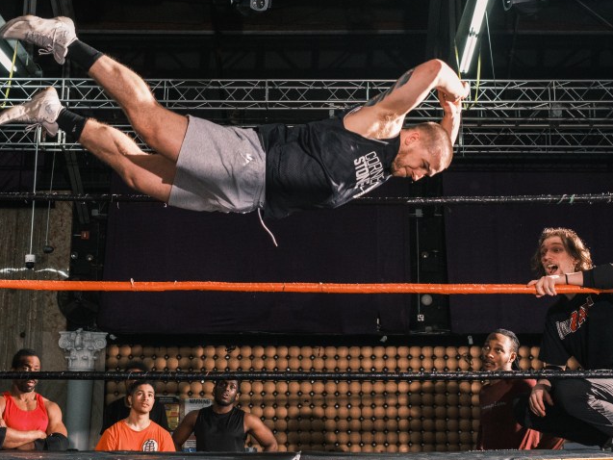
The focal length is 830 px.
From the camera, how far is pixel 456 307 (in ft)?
28.7

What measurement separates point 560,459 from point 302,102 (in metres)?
5.57

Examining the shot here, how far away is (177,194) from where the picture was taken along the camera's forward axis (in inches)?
114

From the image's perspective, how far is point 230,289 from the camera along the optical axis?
9.63 ft

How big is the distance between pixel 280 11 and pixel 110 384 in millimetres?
4465

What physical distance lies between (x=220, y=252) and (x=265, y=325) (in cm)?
91

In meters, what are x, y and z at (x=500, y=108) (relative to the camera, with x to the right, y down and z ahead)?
(1.77, -1.11, 7.61)

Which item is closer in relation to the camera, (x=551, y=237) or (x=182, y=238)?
(x=551, y=237)

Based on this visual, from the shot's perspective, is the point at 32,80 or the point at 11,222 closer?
the point at 32,80

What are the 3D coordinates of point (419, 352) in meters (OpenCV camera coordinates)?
(1.22, 1.33, 9.13)

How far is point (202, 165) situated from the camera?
273 centimetres

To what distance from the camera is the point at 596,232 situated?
889 centimetres

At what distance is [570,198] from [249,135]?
117 centimetres

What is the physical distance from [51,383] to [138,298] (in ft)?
4.79

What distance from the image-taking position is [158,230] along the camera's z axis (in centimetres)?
892

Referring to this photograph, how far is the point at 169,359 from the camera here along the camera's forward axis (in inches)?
358

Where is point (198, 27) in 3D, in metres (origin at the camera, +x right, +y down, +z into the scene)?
(-1.16, -2.17, 8.88)

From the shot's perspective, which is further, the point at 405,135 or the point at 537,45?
the point at 537,45

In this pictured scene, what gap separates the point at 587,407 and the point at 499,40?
6.51 meters

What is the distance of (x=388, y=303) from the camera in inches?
348

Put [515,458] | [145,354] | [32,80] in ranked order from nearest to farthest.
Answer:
[515,458], [32,80], [145,354]

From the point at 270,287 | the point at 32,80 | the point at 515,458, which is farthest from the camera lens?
the point at 32,80

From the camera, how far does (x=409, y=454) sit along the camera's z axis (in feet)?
9.25
